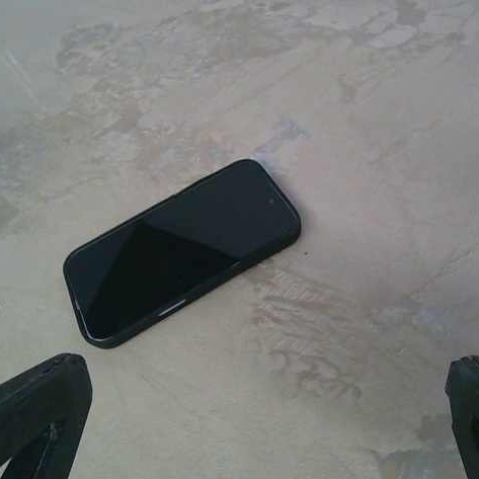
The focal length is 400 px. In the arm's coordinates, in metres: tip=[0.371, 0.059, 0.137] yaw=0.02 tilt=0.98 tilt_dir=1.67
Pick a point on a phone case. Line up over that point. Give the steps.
Phone case: at (289, 238)
Spot straight below the gripper: (296, 427)
Gap right in the image ≈ -0.002 m
Gap up in the image ≈ 0.108 m
Image right, in the arm's axes = (cos(yaw), sin(yaw)) = (cos(0.02), sin(0.02)) = (1.000, 0.020)
Image up, in the arm's axes = (-sin(yaw), cos(yaw)) = (-0.020, 1.000)
Move = gap right · image right + gap up · image up = -0.002 · (1.000, 0.020) + 0.108 · (-0.020, 1.000) = (-0.004, 0.108) m
New position = tip + move = (0.371, 0.059) + (-0.004, 0.108) = (0.367, 0.167) m
Length of the move = √((-0.004)² + 0.108²) = 0.108 m
Lined up before moving (within 0.02 m)? 0.108 ≥ 0.02, so no
